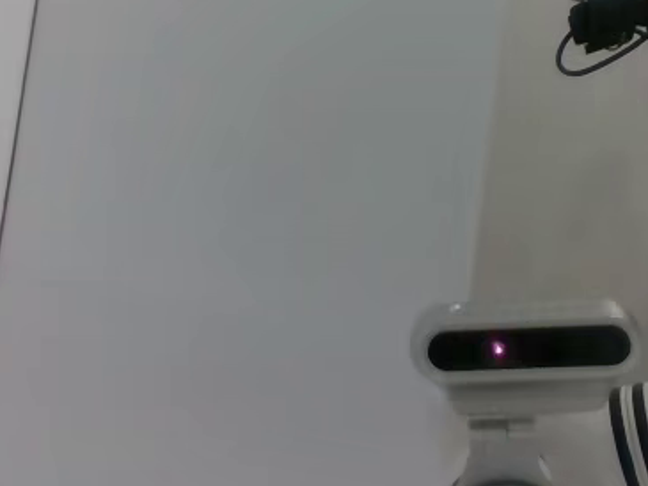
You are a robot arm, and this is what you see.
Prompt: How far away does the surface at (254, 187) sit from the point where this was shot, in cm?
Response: 88.6 centimeters, roughly.

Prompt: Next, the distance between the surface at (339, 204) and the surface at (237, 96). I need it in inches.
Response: Just about 4.9 inches.

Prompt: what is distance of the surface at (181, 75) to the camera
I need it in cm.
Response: Estimated at 89.7 centimeters.

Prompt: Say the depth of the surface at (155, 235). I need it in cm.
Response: It's 89.2 centimeters away.

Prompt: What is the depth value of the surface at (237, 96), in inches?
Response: Roughly 35.1 inches from the viewpoint.

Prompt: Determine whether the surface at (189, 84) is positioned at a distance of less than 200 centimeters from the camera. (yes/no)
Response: Yes

